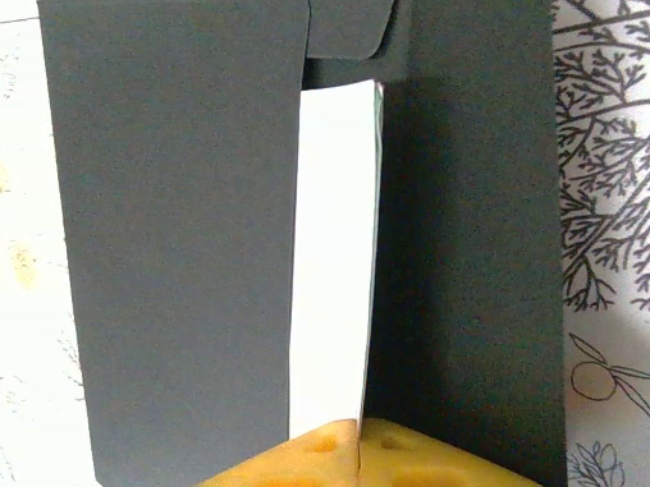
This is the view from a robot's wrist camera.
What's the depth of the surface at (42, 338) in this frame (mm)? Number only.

206

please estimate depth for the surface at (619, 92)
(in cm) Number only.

6.6

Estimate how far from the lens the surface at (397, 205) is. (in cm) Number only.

8.7

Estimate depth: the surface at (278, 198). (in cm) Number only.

10.4

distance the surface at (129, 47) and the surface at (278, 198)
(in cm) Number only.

6.0

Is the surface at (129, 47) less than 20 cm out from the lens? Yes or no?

Yes.

